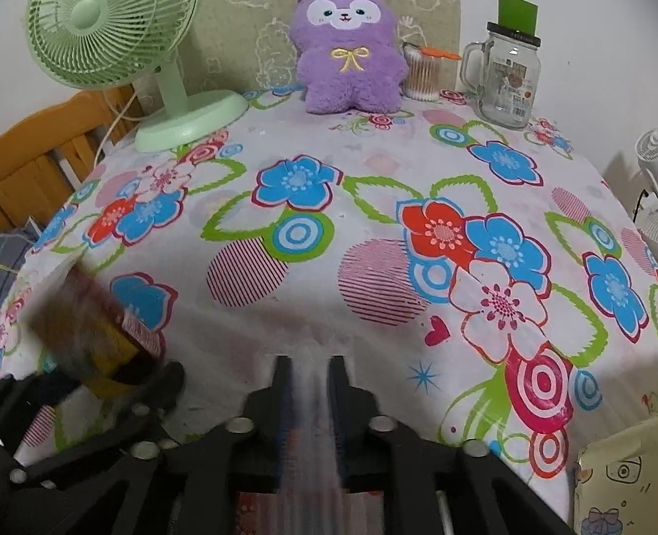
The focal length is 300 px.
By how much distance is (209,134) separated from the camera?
33.4 cm

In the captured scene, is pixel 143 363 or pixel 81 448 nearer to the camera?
pixel 81 448

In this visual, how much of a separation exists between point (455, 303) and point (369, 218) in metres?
0.085

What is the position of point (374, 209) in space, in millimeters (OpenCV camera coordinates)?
(33, -42, 219)

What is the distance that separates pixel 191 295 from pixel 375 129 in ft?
0.827

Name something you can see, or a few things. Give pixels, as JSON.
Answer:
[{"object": "blurry clear packet", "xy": [308, 445]}]

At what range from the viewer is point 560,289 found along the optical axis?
16.7 centimetres

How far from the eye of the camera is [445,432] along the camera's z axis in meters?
0.121

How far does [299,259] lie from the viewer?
192mm

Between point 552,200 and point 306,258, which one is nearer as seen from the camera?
point 306,258

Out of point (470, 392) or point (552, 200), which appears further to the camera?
point (552, 200)

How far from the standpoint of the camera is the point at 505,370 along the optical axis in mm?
137

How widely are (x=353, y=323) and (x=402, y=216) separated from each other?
0.093 metres

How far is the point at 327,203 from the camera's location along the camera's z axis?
0.738 ft

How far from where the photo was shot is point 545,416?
0.117 meters

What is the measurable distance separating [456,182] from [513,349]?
0.497 feet

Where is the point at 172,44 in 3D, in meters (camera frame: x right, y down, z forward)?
(-0.155, -0.238, 0.222)

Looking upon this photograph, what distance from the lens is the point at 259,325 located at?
0.163 meters
